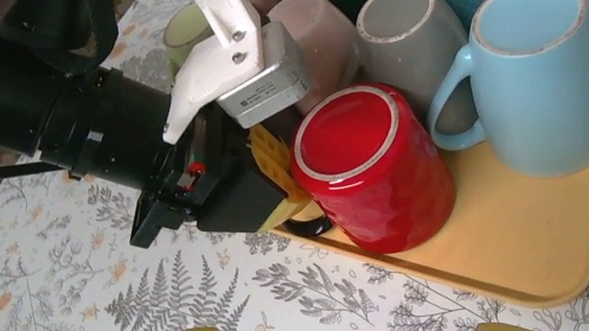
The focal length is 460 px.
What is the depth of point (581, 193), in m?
0.287
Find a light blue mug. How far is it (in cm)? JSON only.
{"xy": [537, 63], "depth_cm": 23.5}
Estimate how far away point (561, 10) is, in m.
0.235
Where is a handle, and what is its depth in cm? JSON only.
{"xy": [461, 69], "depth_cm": 27.0}
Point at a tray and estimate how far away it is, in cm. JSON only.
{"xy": [519, 241], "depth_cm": 28.9}
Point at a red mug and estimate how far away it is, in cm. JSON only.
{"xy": [369, 164], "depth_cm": 25.8}
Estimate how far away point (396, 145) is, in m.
0.261
